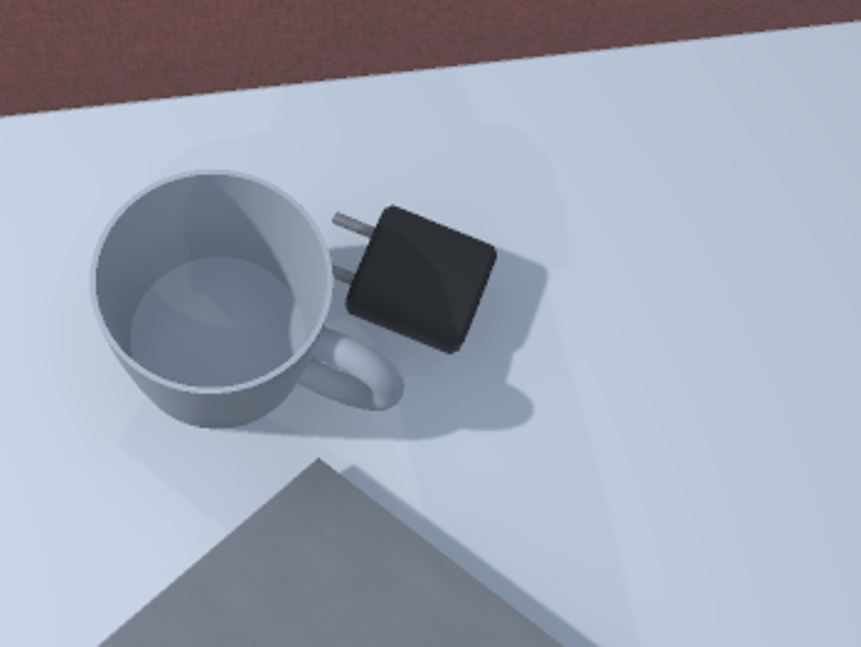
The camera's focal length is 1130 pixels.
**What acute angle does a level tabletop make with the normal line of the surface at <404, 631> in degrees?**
32

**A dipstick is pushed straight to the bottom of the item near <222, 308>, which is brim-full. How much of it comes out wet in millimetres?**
57

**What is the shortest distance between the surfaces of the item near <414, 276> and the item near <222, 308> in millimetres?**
8

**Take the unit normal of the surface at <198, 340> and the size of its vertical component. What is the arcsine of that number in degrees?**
90

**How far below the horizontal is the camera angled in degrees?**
70

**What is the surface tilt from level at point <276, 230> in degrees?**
86

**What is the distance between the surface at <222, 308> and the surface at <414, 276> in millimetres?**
67

